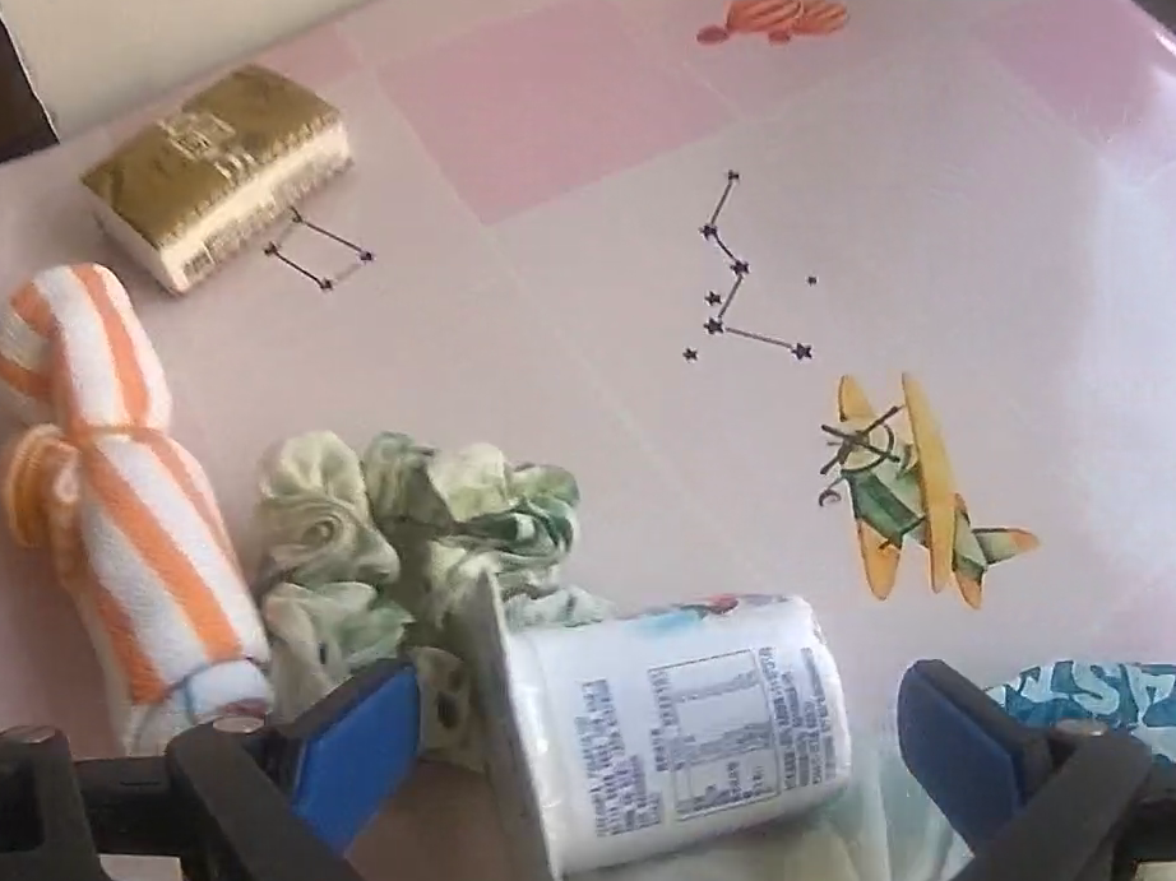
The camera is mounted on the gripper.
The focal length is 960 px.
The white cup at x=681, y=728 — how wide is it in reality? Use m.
0.042 metres
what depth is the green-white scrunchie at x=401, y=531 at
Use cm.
20.1 centimetres
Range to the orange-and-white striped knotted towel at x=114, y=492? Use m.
0.176 metres
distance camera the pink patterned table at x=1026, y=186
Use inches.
11.9 inches
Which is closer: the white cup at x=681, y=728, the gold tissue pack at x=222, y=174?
The white cup
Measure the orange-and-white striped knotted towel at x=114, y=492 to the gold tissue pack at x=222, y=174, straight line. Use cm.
12.6 centimetres
